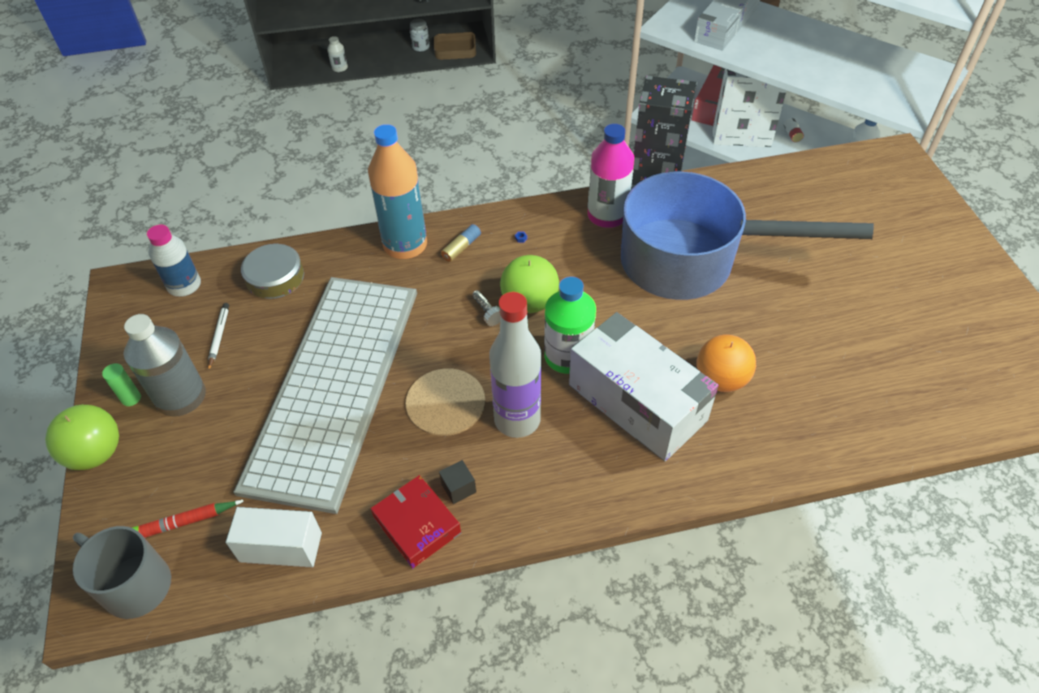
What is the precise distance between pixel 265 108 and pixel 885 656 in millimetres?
2398

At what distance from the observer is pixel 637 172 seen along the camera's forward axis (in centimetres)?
127.2

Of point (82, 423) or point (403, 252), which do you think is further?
point (403, 252)

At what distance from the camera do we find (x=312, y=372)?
1.12 metres

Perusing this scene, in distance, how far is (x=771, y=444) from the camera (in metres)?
1.06

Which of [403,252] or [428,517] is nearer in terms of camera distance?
[428,517]

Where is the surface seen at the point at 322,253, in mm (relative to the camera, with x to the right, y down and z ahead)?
(-300, -142, 1281)

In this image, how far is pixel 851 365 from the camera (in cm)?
113.5

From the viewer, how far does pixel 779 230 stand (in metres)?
1.16

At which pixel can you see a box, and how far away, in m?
(274, 536), 0.938 m

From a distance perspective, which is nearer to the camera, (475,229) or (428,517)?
(428,517)

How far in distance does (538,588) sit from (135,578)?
1.03 metres

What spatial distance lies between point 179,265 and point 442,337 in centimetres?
38.8

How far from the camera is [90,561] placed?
929 millimetres

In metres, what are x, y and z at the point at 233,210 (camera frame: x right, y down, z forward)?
(-0.852, -0.405, 2.503)

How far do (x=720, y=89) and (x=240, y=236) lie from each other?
55.45 inches

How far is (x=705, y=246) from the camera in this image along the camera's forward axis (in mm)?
1270

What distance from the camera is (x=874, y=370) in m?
1.13
